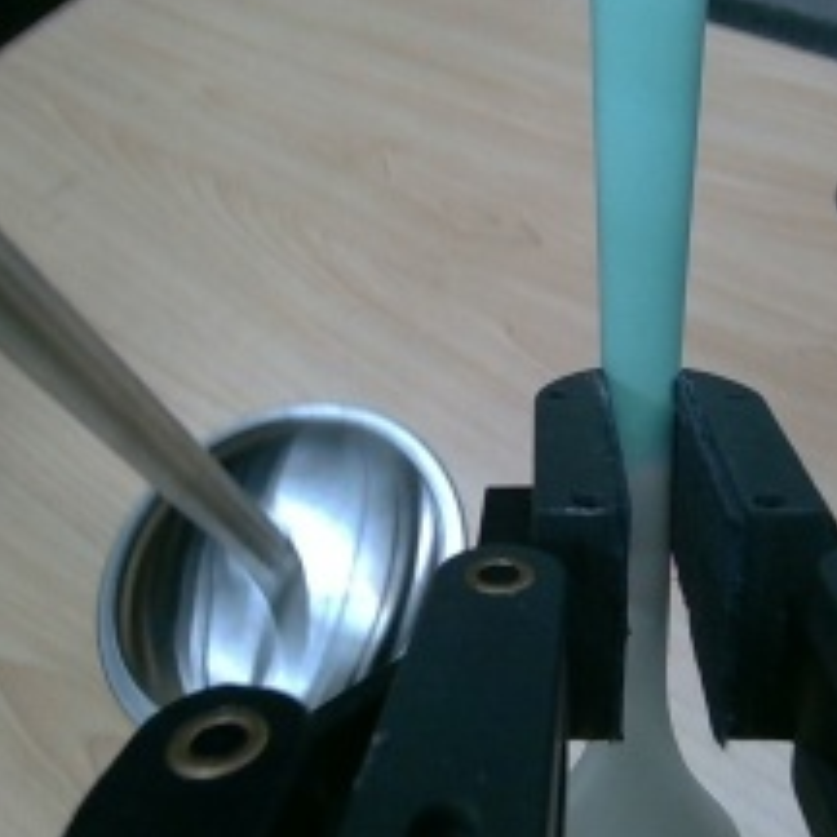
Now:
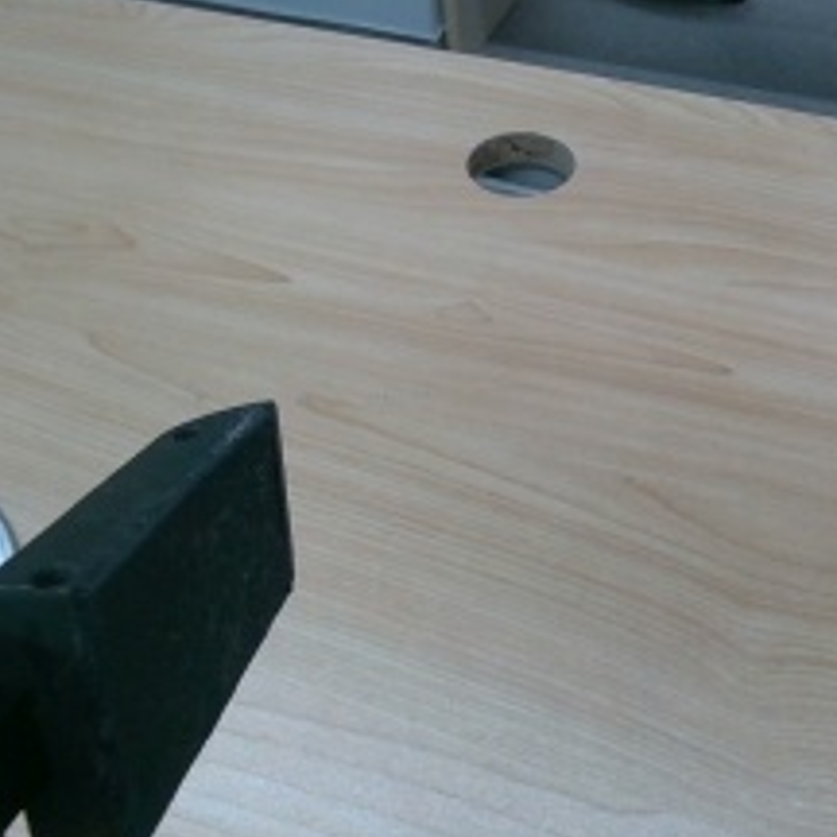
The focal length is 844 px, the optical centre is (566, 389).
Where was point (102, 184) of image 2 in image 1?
[513, 176]
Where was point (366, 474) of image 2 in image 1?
hidden
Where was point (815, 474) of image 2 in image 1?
out of view
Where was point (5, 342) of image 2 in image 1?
[444, 322]
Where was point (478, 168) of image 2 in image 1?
out of view
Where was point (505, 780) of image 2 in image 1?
hidden
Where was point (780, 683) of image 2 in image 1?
out of view
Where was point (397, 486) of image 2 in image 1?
hidden
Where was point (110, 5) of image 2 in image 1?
out of view
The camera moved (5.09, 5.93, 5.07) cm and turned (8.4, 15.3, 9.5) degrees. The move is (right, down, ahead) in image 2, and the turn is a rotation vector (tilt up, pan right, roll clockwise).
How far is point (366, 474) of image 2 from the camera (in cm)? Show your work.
Match in image 1: hidden, so can't triangulate
Estimated depth ≈ 27.6 cm
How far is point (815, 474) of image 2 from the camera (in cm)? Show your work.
Match in image 1: out of view, so can't triangulate
Estimated depth ≈ 28.1 cm
